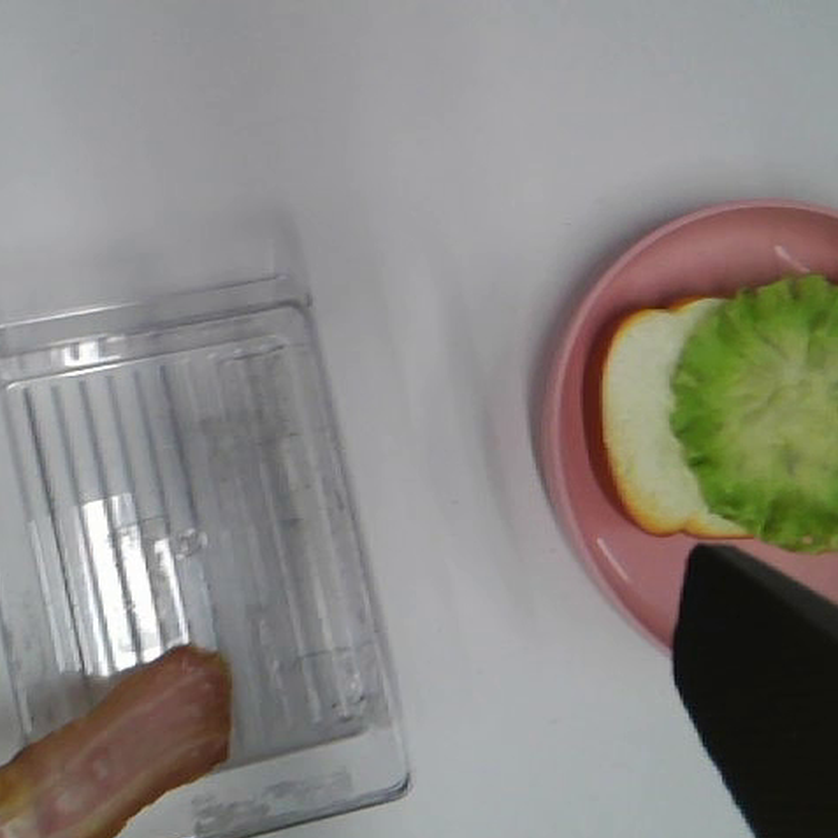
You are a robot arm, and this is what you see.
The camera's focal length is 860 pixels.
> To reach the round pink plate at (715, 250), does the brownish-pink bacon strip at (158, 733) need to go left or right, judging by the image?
Right.
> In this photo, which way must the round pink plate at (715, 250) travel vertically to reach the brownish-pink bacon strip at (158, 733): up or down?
Down.
